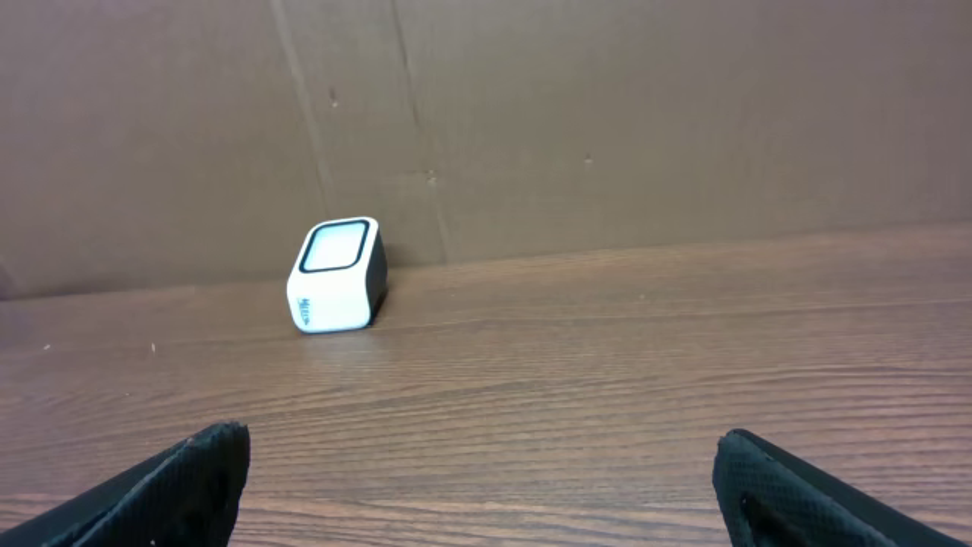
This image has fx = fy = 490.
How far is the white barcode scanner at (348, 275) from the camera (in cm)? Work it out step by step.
Actual span: about 10.6 cm
Opposite edges: (290, 275), (386, 275)
Apparent span = 386 - 290 = 96 px
Distance from the camera = focal length * actual span / apparent span = 490 * 10.6 / 96 = 54.1 cm
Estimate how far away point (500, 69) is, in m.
0.555
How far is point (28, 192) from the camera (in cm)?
74.6
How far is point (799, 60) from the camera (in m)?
0.504
